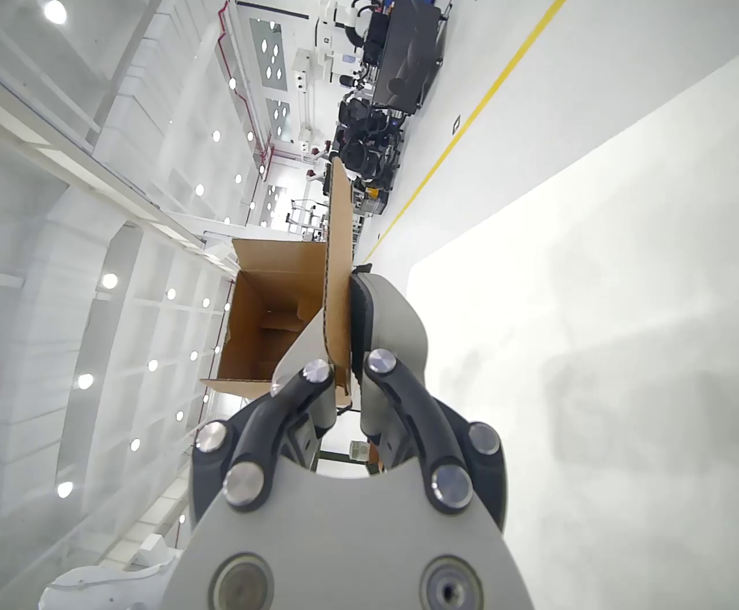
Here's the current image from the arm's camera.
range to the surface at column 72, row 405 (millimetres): 3434
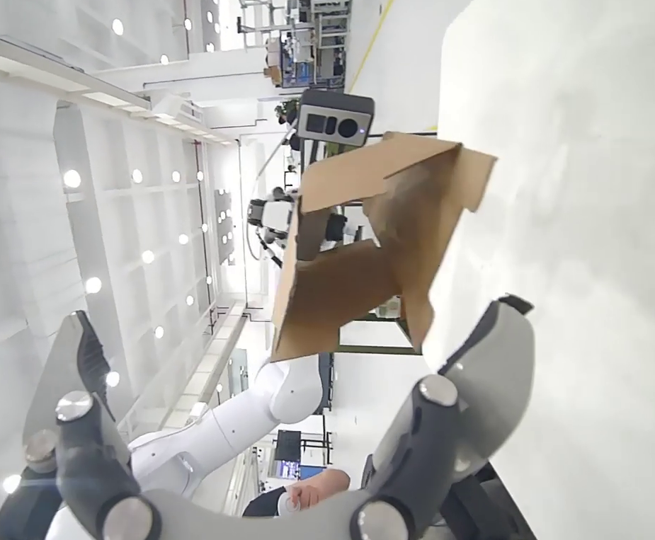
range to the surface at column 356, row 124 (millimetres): 306
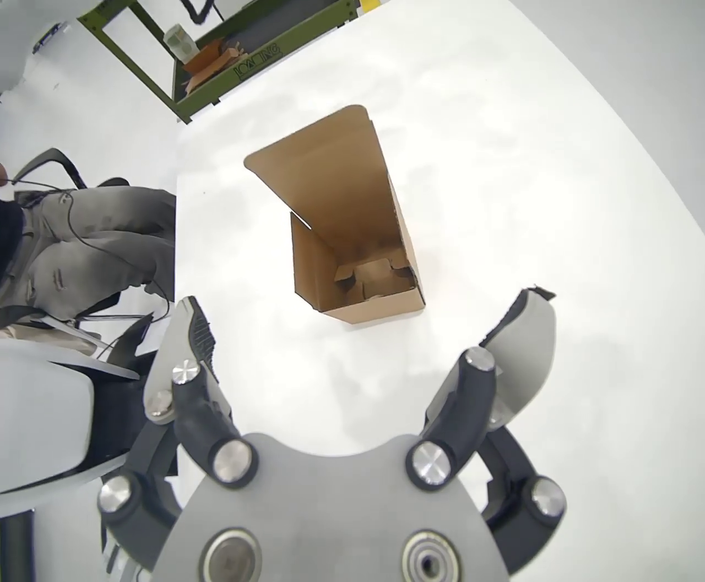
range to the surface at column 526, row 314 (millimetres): 79
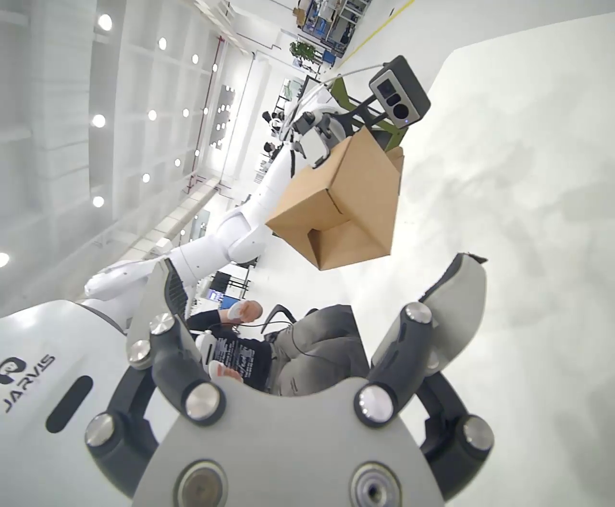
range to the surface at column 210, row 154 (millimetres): 6182
